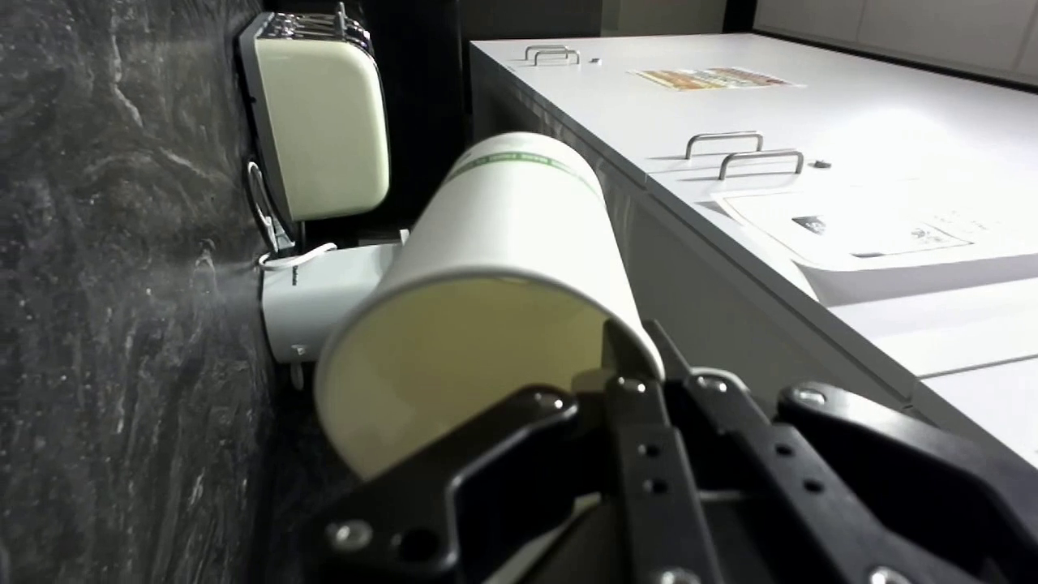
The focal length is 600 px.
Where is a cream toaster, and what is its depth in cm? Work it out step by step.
Position in the image: (324, 129)
Opposite edges: (254, 130), (384, 104)
Span in pixels = √((384 − 254)² + (130 − 104)²) = 133 px
Actual span ≈ 17.7 cm
Distance from the camera = focal length × actual span / span in pixels = 600 × 17.7 / 133 = 79.8 cm
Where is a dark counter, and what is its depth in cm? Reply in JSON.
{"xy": [122, 325], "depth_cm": 35.3}
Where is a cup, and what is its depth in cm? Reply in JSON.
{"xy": [519, 226], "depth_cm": 15.0}
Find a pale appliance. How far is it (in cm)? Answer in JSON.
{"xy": [316, 309], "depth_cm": 74.3}
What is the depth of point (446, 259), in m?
0.135
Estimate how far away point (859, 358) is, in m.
0.418
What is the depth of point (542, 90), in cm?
110.9
